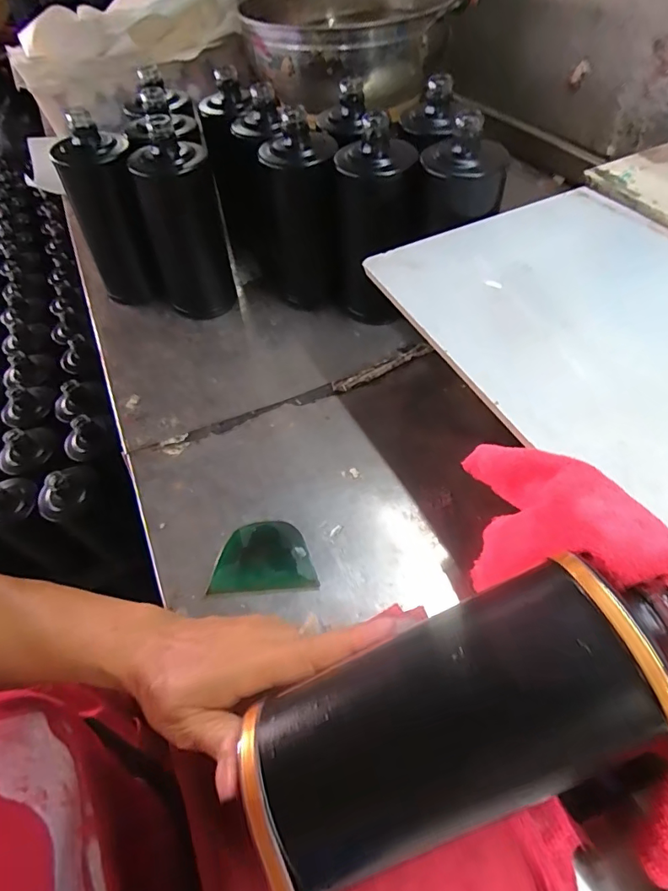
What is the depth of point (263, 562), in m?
0.37
